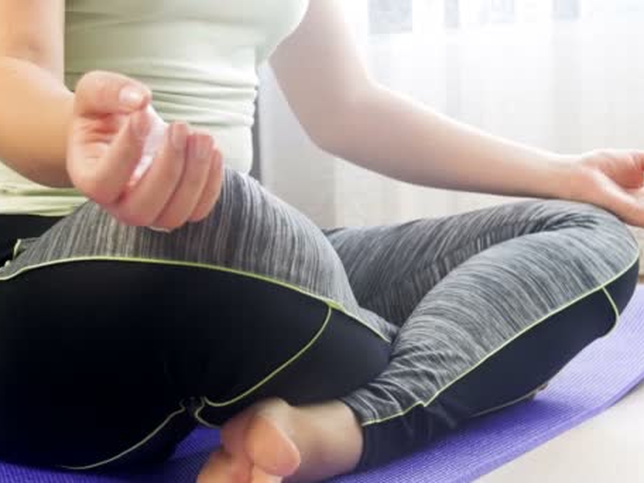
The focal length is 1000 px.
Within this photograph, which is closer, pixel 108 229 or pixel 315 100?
pixel 108 229

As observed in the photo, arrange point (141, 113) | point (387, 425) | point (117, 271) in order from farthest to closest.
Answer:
1. point (387, 425)
2. point (117, 271)
3. point (141, 113)

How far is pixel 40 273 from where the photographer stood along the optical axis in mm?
618

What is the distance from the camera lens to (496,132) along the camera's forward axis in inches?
83.3

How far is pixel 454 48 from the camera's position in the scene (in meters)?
2.16

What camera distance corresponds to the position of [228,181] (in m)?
0.60

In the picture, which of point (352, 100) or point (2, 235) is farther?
point (352, 100)

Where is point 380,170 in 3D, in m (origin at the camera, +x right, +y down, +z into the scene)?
(0.06, -0.08, 1.08)

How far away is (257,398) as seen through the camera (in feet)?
2.16

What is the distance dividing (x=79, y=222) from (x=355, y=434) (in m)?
0.24

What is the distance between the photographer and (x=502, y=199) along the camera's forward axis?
2.17 meters

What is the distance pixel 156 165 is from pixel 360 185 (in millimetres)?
1871

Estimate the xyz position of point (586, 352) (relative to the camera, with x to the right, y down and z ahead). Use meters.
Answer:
(0.30, 0.13, 1.15)

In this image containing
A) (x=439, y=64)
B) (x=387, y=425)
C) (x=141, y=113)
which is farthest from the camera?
(x=439, y=64)

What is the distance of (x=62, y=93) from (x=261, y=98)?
1.90 meters

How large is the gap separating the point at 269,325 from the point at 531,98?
5.15ft

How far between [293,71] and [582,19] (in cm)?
109

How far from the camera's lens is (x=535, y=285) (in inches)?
32.0

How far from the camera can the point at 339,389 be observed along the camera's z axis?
69 centimetres

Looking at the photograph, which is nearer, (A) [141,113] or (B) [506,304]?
(A) [141,113]

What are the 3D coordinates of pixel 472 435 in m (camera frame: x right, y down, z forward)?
(0.12, 0.16, 0.81)

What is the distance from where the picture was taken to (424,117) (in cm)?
106

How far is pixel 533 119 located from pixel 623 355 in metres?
1.03
